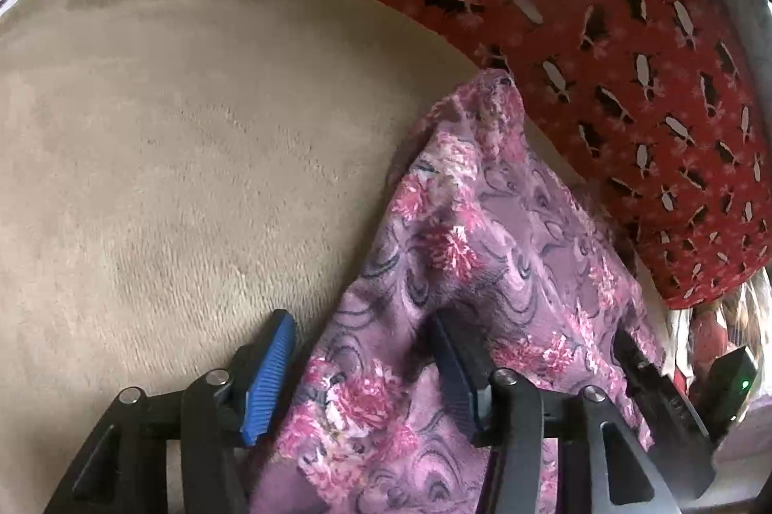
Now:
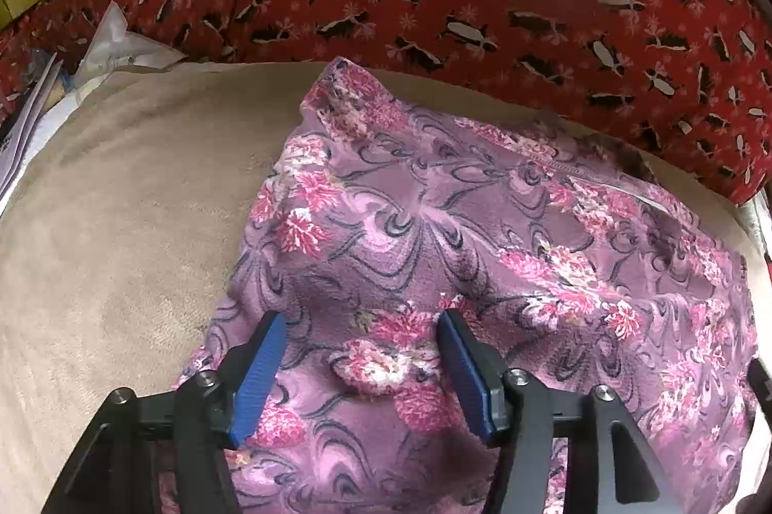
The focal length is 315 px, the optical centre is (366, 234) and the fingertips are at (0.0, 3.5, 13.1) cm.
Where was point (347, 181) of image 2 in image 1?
[480, 202]
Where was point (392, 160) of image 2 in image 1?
[507, 192]
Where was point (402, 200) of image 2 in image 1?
[520, 240]
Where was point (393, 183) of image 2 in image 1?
[511, 218]
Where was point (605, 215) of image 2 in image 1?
[611, 297]
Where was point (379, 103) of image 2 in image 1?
[514, 132]
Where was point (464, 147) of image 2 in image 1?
[555, 203]
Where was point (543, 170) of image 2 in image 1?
[591, 244]
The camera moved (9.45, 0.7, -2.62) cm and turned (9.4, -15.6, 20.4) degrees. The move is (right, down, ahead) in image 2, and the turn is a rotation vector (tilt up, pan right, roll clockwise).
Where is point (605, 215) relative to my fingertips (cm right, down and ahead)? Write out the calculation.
Match in image 1: (611, 297)
Lens distortion: too large to triangulate
Depth by eye ≈ 14.7 cm
Right of the camera ≈ 14.2 cm
Down from the camera ≈ -1.1 cm
From the fingertips = (right, down, depth) - fingertips = (14.2, -1.1, 14.7) - (0.0, 3.5, 13.1) = (14.2, -4.6, 1.6) cm
Is that point where the fingertips would close? no
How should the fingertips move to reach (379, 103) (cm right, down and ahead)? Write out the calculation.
Match in image 1: (514, 132)
Lens distortion: large, but it has little effect on this depth
Without the rotation = (514, 132) rotated by (-9.4, 15.6, -20.4) degrees = (578, 109)
Shift in x = 578 - 379 = 199 px
Pixels from centre = 578 - 366 = 212 px
Depth = (focal length * move right - pixels from centre * move ahead) / shift = (315 * 9.45 - 212 * (-2.62)) / 199 = (2976.75 - (-555.44)) / 199 = 3532.19 / 199 = 17.7 cm
Right of the camera ≈ 0.8 cm
Down from the camera ≈ -7.9 cm
From the fingertips = (right, down, depth) - fingertips = (0.8, -7.9, 17.7) - (0.0, 3.5, 13.1) = (0.8, -11.4, 4.6) cm
Is that point where the fingertips would close? no
